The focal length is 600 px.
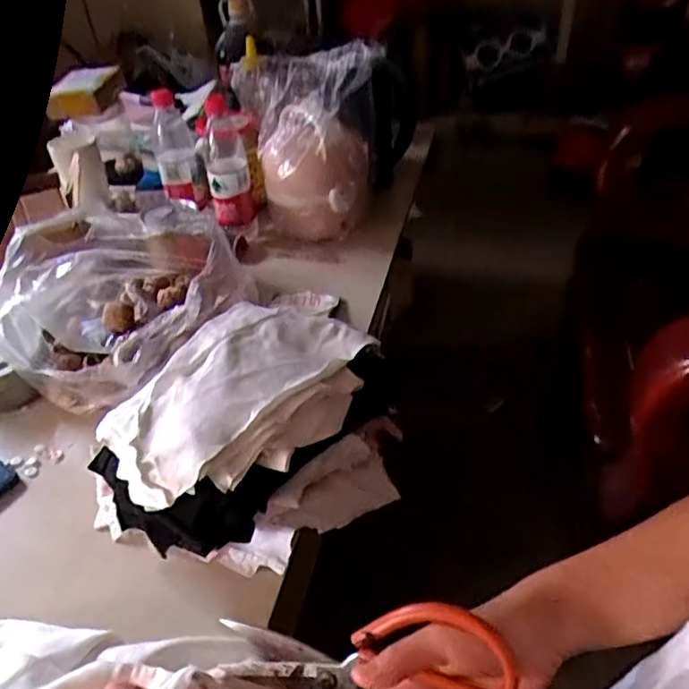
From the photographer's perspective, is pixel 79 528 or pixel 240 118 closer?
pixel 79 528

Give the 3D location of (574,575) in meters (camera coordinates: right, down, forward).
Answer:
(0.142, 0.143, 0.371)

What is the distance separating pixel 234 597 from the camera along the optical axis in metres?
0.505

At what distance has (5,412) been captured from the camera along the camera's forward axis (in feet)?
2.223

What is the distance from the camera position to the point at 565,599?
14.41 inches

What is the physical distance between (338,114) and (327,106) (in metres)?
0.019

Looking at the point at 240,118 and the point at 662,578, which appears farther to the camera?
the point at 240,118

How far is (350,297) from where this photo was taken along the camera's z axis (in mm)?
906

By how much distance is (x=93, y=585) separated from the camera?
20.44 inches

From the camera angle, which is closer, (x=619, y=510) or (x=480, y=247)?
(x=619, y=510)

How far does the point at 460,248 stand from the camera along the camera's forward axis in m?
1.477

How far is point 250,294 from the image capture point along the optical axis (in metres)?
0.785

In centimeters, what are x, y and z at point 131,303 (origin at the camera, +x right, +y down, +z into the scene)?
(-27.2, -5.2, 76.9)

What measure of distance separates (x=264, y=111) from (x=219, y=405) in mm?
527

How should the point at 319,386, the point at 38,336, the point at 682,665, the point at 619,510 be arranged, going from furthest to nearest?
the point at 619,510
the point at 38,336
the point at 319,386
the point at 682,665

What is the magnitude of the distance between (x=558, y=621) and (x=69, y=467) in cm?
48.7

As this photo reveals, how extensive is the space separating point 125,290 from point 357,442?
0.395 meters

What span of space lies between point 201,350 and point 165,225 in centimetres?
28.8

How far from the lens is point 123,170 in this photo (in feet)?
3.688

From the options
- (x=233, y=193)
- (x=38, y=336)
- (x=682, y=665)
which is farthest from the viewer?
(x=233, y=193)

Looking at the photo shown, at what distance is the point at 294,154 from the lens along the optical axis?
2.762ft

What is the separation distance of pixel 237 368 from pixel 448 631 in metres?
0.294

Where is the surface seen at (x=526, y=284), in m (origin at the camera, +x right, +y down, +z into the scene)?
(0.466, -0.155, 1.537)
